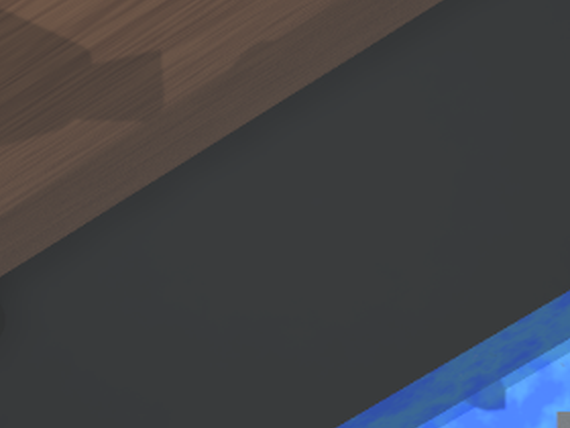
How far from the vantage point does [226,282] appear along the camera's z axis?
37.43 inches

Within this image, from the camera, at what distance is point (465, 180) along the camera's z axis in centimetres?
93.5

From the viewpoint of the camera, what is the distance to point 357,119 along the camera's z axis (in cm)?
93.2

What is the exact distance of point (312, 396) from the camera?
96.0cm
